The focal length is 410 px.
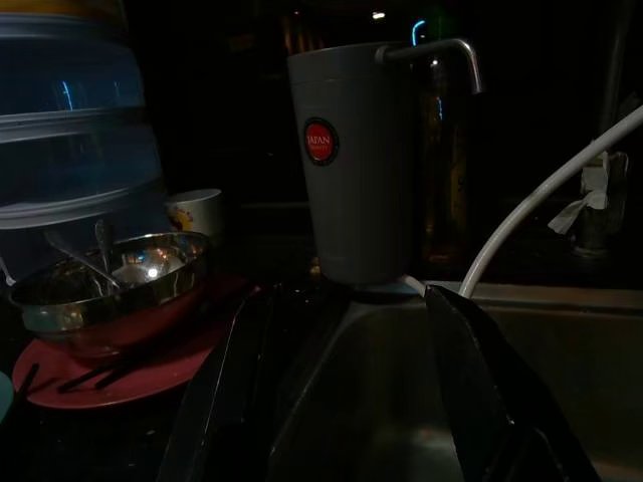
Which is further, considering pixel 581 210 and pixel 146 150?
pixel 146 150

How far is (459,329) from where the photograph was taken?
87 millimetres

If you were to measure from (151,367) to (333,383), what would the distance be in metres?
0.163

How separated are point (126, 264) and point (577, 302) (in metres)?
0.441

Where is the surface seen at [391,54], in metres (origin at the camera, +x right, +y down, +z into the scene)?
(0.060, -0.155, 0.345)

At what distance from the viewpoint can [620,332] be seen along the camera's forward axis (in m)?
0.364

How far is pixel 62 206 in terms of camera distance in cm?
48.1

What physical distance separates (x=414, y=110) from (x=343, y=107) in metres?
0.077

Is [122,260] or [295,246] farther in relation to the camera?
[295,246]

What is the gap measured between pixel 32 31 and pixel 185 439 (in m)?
0.538

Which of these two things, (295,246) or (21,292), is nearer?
(21,292)

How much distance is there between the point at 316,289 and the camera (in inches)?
17.45

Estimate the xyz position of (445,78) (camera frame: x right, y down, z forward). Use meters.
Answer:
(0.121, -0.153, 0.393)

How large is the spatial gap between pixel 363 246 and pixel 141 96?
386 mm

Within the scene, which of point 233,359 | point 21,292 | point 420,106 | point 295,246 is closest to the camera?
point 233,359

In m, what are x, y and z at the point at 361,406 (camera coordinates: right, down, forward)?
(0.042, 0.183, 0.428)

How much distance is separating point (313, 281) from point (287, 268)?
0.177 feet

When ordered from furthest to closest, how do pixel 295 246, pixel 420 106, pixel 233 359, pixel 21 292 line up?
pixel 295 246, pixel 420 106, pixel 21 292, pixel 233 359

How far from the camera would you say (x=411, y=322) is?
43.0cm

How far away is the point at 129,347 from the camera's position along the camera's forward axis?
327 mm

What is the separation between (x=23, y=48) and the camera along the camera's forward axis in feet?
1.477

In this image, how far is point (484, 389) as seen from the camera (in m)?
0.073

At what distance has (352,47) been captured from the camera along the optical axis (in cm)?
35.3
